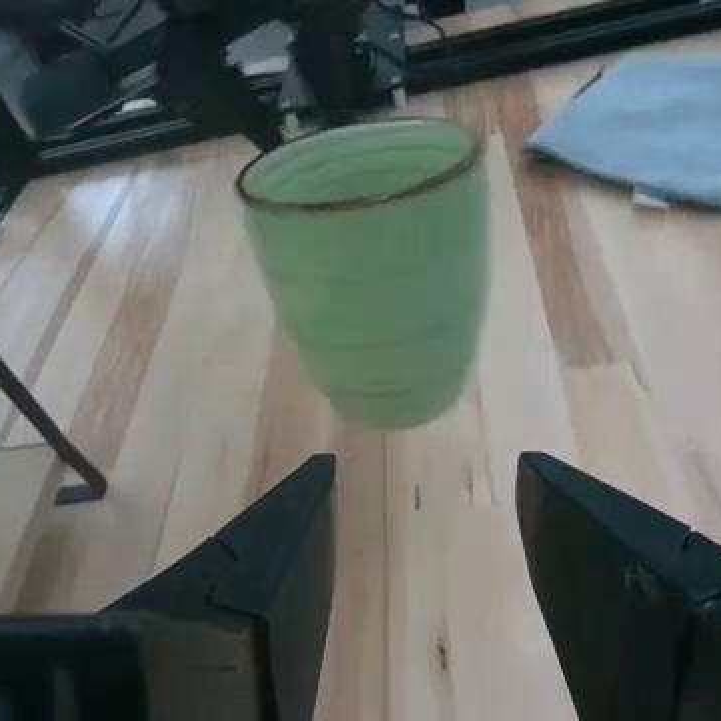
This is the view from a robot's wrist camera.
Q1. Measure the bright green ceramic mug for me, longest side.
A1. 12.7 centimeters

